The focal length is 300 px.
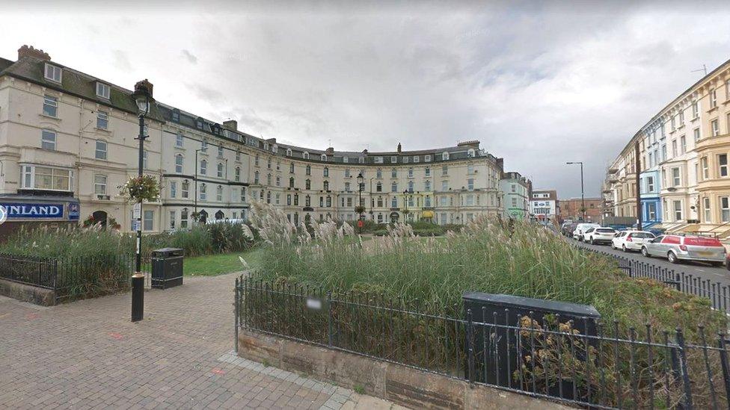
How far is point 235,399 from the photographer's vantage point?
11.4 feet

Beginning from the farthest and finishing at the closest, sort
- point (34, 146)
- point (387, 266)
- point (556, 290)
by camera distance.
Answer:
point (34, 146) → point (387, 266) → point (556, 290)

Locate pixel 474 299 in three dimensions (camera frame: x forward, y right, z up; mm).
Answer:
(3166, 1175, -1010)

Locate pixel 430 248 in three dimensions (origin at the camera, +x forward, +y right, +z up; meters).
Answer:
(5.04, 1.12, -0.74)

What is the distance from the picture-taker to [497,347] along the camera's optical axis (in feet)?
9.70

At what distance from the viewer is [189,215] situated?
1335 inches

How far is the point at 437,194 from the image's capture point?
5922 centimetres

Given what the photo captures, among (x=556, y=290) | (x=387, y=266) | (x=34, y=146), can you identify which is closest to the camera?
(x=556, y=290)

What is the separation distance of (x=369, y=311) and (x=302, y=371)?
1.25m

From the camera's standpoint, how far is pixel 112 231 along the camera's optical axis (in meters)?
10.5

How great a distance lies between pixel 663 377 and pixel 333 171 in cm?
6099

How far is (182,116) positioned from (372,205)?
37480 mm

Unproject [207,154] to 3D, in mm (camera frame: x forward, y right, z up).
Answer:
(37594, -20041, 6474)

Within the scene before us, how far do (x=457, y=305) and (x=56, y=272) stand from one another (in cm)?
915

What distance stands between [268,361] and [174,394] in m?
1.15

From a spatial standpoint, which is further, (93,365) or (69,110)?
(69,110)

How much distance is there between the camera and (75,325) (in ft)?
18.9

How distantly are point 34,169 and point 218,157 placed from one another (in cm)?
1882

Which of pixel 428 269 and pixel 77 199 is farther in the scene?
pixel 77 199

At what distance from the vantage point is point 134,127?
29.2m

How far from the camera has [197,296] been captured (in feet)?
26.3

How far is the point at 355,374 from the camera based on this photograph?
143 inches
